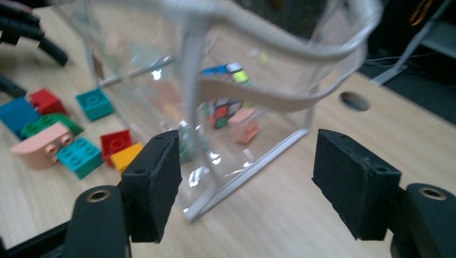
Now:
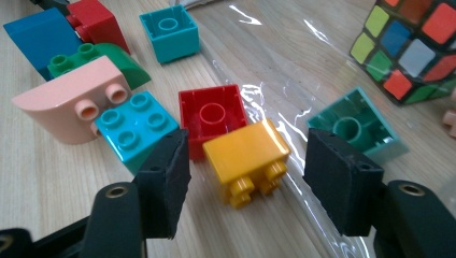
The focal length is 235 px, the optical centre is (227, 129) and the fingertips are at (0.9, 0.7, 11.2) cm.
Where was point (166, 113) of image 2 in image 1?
[93, 146]
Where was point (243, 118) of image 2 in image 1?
[131, 144]
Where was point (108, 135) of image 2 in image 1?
[64, 160]
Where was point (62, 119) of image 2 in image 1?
[37, 157]
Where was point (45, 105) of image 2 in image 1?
[29, 150]
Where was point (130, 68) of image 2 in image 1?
[73, 125]
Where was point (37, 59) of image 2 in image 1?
[14, 127]
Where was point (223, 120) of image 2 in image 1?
[122, 146]
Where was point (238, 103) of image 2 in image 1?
[129, 137]
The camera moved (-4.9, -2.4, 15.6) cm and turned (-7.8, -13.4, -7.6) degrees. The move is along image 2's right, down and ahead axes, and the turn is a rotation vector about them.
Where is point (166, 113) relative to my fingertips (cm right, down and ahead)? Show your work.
Same point in image 1: (93, 146)
Lens distortion: small, but the point shifts too little to triangulate reliably
Depth by eye: about 11.9 cm
Right of the camera = (x - centre x) * depth / focal length = (166 - 227) * 11.9 / 235 = -3.1 cm
Down from the camera = (y - centre y) * depth / focal length = (113 - 129) * 11.9 / 235 = -0.8 cm
From the fingertips = (right, down, depth) - fingertips = (-3.1, -0.8, 11.9) - (0.9, 0.7, 11.2) = (-4.0, -1.5, 0.7) cm
Between the fingers? maybe
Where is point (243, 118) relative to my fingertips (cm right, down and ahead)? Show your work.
Same point in image 1: (131, 144)
Lens distortion: small
Without the rotation = (131, 144) rotated by (7.8, 13.4, 7.6) degrees = (191, 103)
Disparity in x = 191 - 243 = -52 px
Pixels from centre = 191 - 227 = -36 px
Depth = (focal length * move right - pixels from centre * move ahead) / disparity = (235 * (-4.9) - (-36) * 15.6) / (-52) = (-1151.5 - (-561.6)) / (-52) = -589.9 / (-52) = 11.3 cm
Right of the camera = (x - centre x) * depth / focal length = (243 - 227) * 11.3 / 235 = 0.8 cm
Down from the camera = (y - centre y) * depth / focal length = (118 - 129) * 11.3 / 235 = -0.5 cm
From the fingertips = (right, down, depth) - fingertips = (0.8, -0.5, 11.3) - (0.9, 0.7, 11.2) = (-0.1, -1.2, 0.1) cm
Between the fingers? maybe
